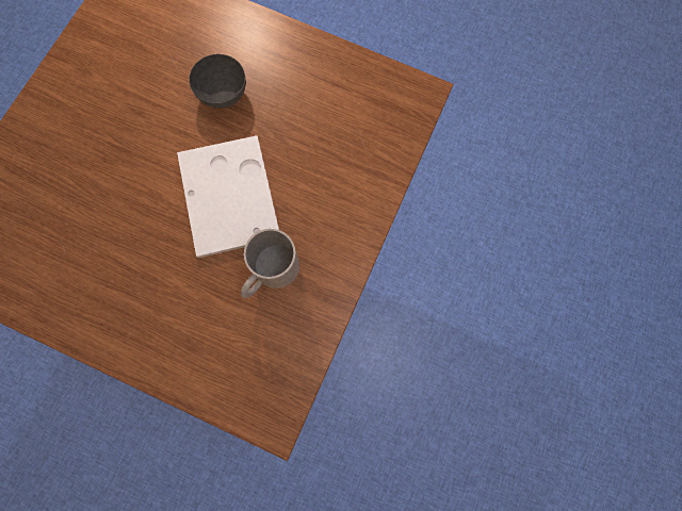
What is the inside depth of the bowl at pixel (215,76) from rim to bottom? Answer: Roughly 4.3 centimetres.
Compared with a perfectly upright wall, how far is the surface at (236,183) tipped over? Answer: Roughly 90 deg.
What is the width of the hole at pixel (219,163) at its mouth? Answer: Roughly 2.9 centimetres.
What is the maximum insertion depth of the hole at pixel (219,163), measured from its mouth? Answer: Roughly 0.4 centimetres.
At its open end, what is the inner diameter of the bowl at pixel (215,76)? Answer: Roughly 9.4 centimetres.
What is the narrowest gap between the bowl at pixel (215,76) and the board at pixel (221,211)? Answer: Roughly 5.9 centimetres.
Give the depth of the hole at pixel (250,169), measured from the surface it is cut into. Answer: Roughly 0.5 centimetres.
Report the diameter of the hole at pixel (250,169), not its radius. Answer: Roughly 3.8 centimetres.
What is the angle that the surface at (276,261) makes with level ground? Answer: Roughly 0 deg.
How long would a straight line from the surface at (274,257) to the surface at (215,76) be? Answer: Roughly 35.5 centimetres.
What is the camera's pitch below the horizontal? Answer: Roughly 77 deg.
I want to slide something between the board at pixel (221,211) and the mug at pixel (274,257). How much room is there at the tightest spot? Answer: Roughly 0.6 centimetres.
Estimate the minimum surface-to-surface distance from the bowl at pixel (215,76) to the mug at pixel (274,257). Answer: Roughly 25.2 centimetres.
